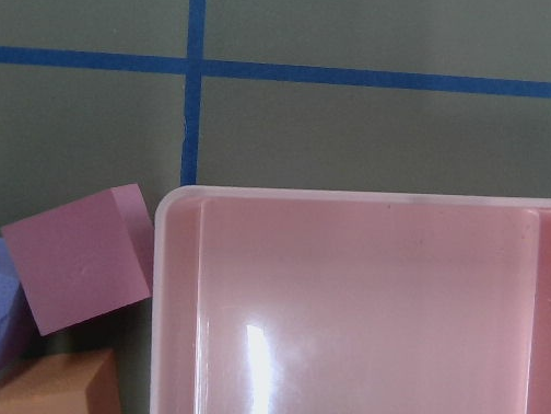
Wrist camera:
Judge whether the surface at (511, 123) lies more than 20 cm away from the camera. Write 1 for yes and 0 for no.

1

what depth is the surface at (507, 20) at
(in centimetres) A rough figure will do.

It's about 33 cm away.

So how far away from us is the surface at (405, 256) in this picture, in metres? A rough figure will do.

The depth is 0.33 m.

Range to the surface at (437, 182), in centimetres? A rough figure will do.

Approximately 33 cm.

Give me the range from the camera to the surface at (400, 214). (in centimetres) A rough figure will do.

33 cm from the camera.

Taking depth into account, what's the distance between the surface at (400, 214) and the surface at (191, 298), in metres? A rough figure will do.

My estimate is 0.14 m.

